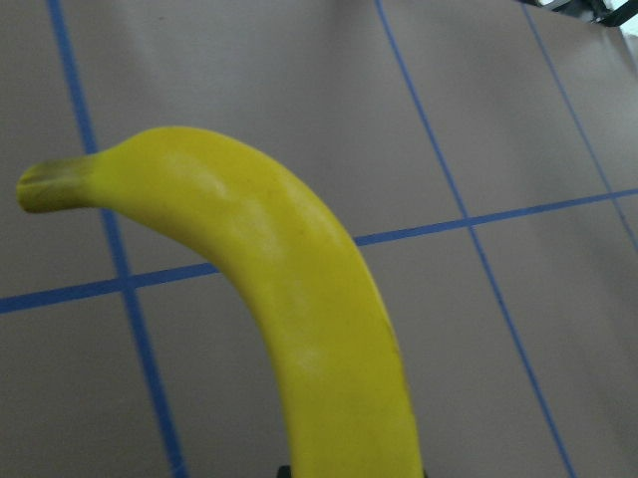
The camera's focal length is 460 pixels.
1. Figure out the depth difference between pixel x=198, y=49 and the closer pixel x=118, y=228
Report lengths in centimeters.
roughly 7.9 cm
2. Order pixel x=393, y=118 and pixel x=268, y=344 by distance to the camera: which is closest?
pixel x=268, y=344
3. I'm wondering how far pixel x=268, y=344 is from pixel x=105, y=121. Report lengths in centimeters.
roughly 35.5 cm
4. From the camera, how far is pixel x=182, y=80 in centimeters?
roughly 41.8 cm
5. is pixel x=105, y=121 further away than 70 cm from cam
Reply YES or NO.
NO
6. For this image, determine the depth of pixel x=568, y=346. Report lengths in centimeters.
roughly 40.8 cm
